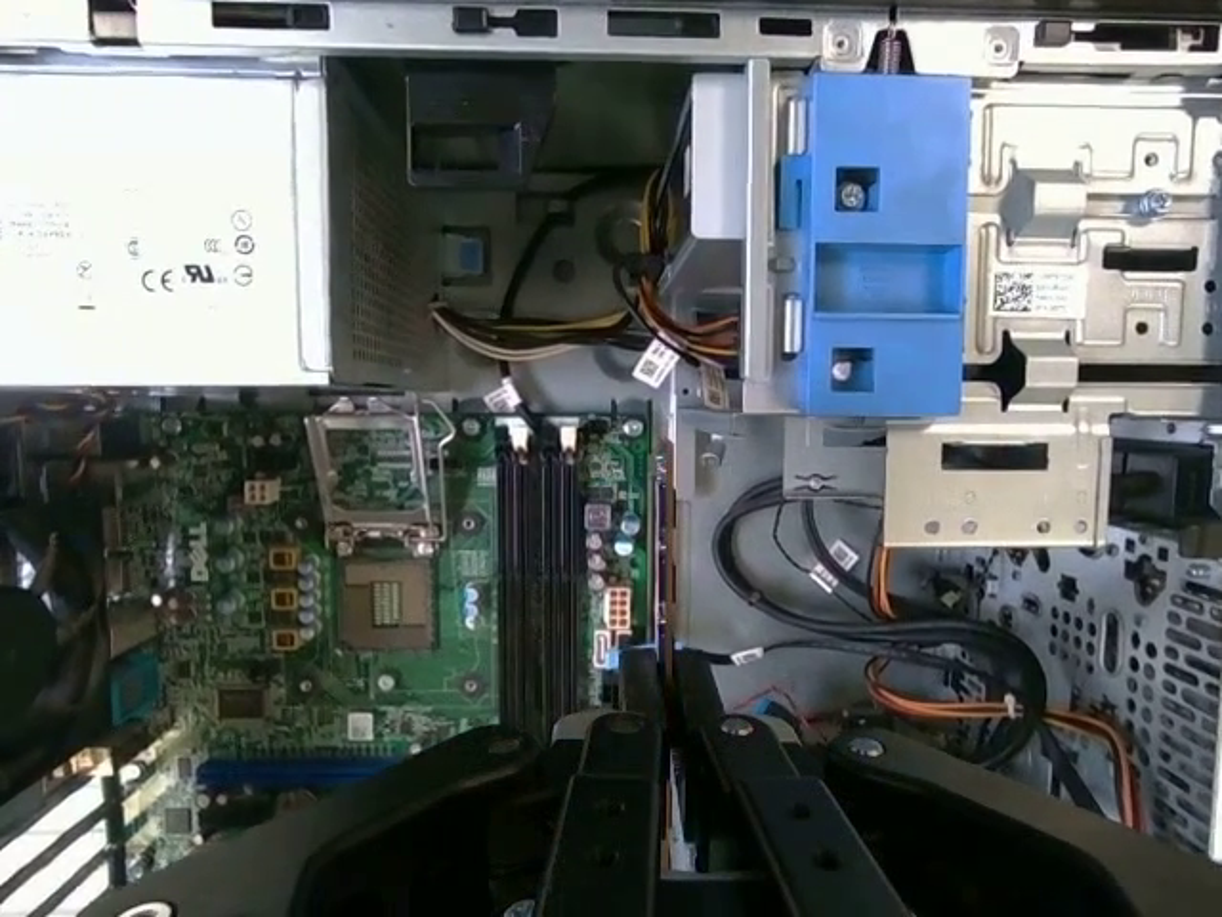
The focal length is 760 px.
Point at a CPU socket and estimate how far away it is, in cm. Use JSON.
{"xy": [392, 602], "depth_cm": 34.3}
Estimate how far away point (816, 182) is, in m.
0.181
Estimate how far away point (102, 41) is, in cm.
17.6
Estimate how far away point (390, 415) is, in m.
0.310
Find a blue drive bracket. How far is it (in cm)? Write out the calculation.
Location: (879, 237)
Edge pixels: (865, 415), (876, 73)
Span in pixels = √((876 − 865)² + (415 − 73)²) = 342 px
Physical span ≈ 8.2 cm
Distance = focal length × physical span ÷ span in pixels = 760 × 8.2 ÷ 342 = 18.2 cm
